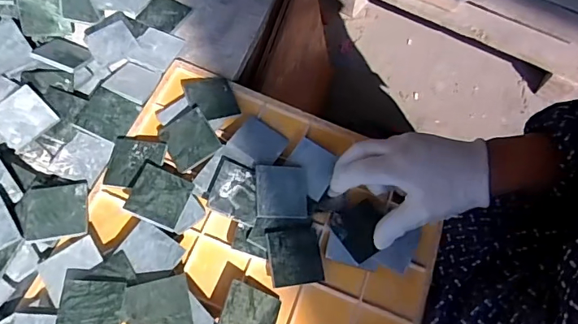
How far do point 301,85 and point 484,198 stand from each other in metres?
0.670

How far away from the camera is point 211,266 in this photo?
1.403ft

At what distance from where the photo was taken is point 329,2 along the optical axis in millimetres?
1215

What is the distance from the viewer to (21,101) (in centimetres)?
44.8

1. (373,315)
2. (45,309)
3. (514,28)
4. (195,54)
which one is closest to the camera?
(45,309)

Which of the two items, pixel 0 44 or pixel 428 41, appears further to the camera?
pixel 428 41

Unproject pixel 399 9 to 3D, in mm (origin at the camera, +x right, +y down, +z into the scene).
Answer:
(284, -394, 1173)

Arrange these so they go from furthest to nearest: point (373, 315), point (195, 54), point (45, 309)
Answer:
1. point (195, 54)
2. point (373, 315)
3. point (45, 309)

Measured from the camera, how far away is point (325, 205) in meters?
0.452

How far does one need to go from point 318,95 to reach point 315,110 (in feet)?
0.132

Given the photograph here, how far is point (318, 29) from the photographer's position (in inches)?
35.72

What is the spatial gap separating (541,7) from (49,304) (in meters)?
1.221

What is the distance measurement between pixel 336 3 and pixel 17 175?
972mm

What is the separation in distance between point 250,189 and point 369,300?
15.0 cm

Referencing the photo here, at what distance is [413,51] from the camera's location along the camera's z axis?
1.156 m

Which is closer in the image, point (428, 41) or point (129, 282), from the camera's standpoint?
point (129, 282)

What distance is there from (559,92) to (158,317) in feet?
3.327

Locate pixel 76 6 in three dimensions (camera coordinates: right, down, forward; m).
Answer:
(-0.240, -0.177, 0.512)

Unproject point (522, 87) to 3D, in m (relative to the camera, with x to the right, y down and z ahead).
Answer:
(0.551, -0.177, 1.088)

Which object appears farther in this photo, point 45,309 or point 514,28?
point 514,28

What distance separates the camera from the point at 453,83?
1.109 m

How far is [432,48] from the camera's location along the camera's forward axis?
1153mm

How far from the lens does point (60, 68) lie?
0.476 meters
